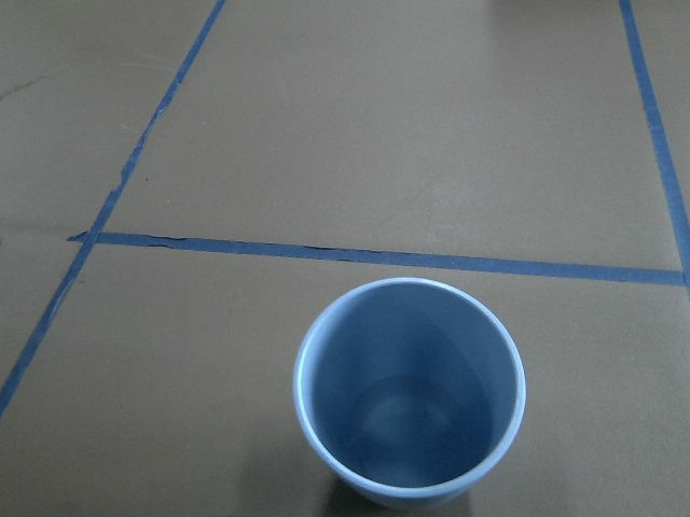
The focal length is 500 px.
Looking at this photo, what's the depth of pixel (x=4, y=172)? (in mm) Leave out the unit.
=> 417
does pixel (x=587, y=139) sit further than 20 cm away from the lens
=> Yes.
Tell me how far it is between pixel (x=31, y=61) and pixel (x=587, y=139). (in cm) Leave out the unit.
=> 53.3
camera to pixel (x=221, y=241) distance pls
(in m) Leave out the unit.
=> 0.351
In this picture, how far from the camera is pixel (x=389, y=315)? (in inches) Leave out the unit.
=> 8.2
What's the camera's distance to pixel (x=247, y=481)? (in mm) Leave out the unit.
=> 258
